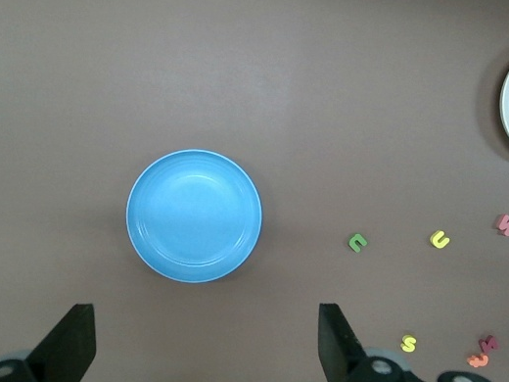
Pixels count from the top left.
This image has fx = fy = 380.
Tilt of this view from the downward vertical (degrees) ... 10
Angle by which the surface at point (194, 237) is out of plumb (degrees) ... 88
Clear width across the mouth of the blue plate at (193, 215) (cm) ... 19
